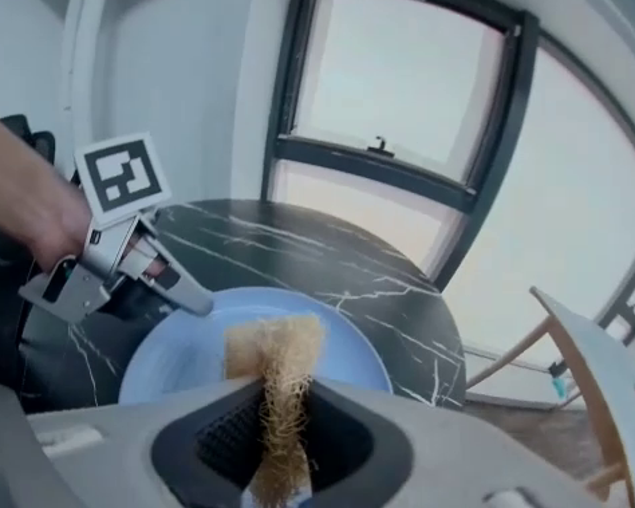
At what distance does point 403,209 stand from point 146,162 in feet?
3.093

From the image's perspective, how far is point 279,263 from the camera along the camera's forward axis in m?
0.373

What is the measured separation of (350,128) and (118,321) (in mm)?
977

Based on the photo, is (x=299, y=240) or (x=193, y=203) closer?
(x=299, y=240)

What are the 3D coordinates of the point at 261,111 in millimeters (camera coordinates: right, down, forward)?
(-192, -537, 661)

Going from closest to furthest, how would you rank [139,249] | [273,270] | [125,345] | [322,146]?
1. [139,249]
2. [125,345]
3. [273,270]
4. [322,146]

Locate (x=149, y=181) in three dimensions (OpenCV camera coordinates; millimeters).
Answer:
(-130, -61, 124)

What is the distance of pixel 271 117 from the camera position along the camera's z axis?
73.0 cm

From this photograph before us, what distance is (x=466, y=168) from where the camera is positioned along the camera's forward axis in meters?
0.766

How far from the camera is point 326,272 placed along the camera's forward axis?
380 millimetres

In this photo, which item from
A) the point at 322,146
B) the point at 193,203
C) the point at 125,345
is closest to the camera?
the point at 125,345

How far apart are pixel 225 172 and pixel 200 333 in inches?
22.99

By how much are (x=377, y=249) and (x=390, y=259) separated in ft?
0.148

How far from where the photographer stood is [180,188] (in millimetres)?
668

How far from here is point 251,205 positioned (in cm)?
61.5

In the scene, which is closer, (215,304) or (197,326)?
(197,326)

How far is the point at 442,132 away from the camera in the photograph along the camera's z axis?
0.736 metres

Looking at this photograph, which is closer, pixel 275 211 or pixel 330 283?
pixel 330 283

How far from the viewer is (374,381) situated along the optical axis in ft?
0.637

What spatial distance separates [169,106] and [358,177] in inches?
31.33

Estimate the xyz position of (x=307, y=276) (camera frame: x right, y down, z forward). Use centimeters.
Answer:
(-1.7, 4.0, 35.5)

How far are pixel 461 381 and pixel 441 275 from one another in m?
0.775

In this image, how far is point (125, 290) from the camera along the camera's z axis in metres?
0.141
